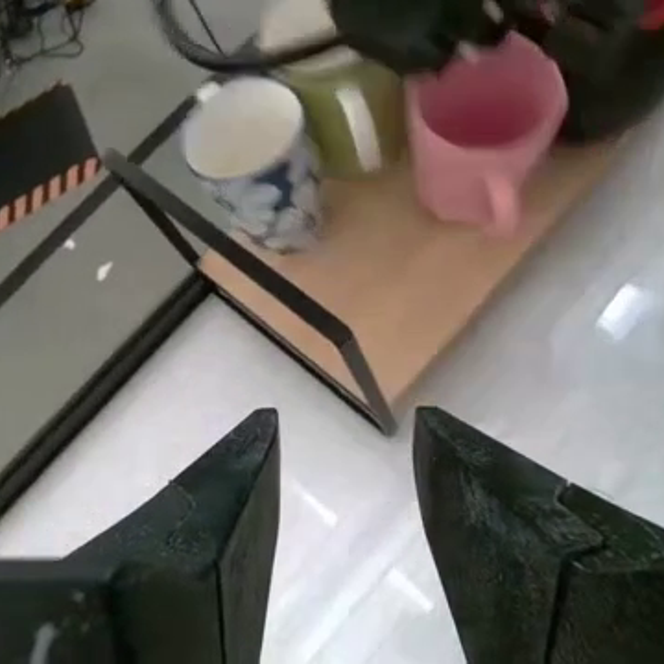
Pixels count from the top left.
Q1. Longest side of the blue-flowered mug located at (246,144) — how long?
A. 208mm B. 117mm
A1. B

